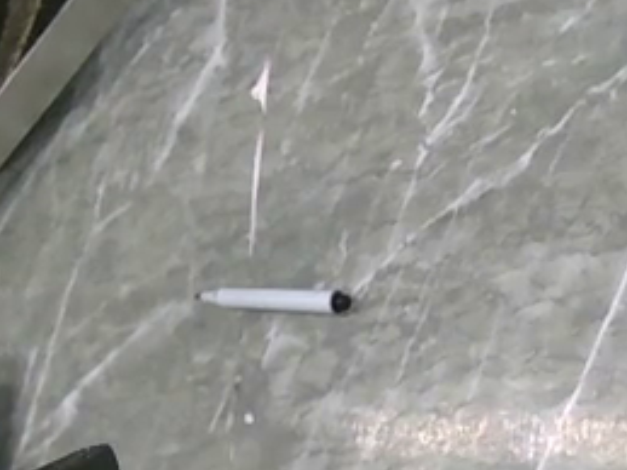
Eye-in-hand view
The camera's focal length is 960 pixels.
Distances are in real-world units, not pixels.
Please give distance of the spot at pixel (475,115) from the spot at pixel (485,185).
Approx. 0.032 metres.

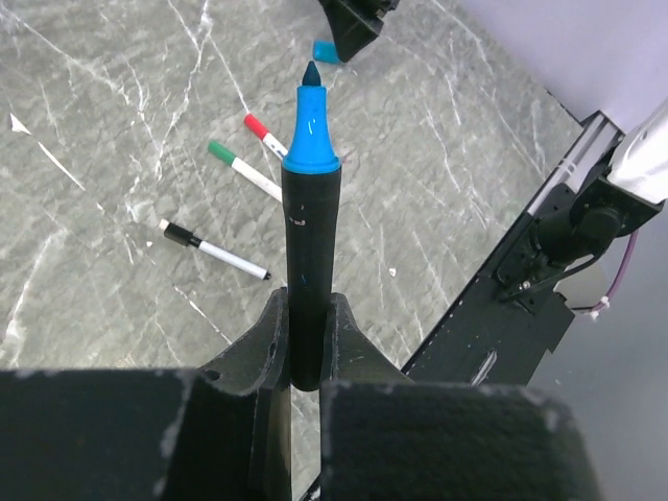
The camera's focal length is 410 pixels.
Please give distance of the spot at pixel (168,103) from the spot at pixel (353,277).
Approx. 0.264 metres.

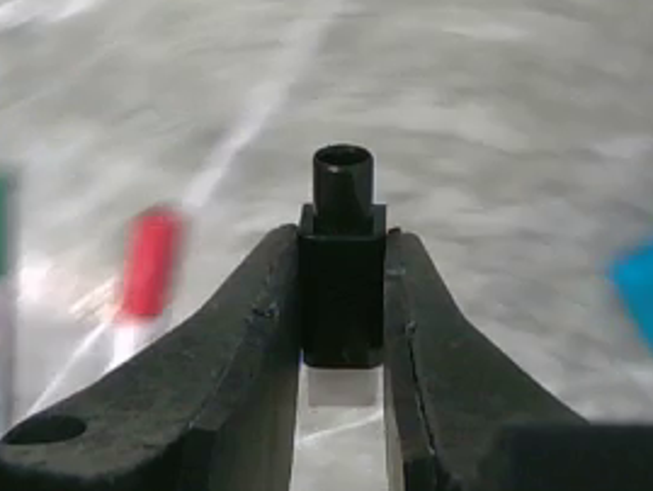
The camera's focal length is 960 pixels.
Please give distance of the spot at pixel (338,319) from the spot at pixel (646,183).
Approx. 0.157 metres.

